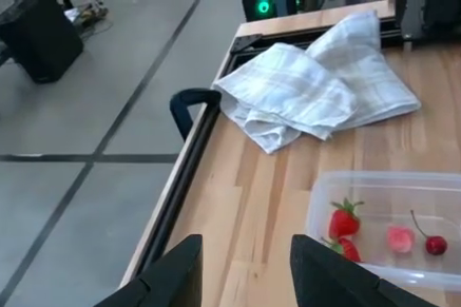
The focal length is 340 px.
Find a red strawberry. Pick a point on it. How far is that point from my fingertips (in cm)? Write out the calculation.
Where the fingertips would meet: at (253, 253), depth ≈ 11.0 cm
Red strawberry: at (344, 223), depth ≈ 37.8 cm
Ahead = object depth − fingertip depth = 37.8 − 11.0 = 26.8 cm
Right of the fingertips ≈ 12.6 cm
Down from the fingertips ≈ 1.4 cm
Distance = √(ahead² + right² + down²) = √(26.8² + 12.6² + 1.4²) = 29.6 cm
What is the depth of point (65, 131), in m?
2.52
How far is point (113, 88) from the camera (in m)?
2.77
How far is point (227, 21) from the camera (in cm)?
300.2
